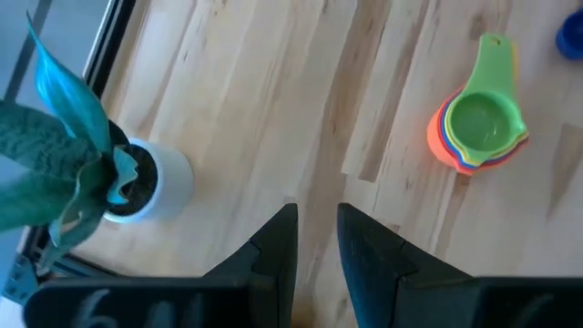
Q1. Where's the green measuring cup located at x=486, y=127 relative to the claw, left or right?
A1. Hmm, right.

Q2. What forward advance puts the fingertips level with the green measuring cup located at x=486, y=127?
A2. Around 20.6cm to go.

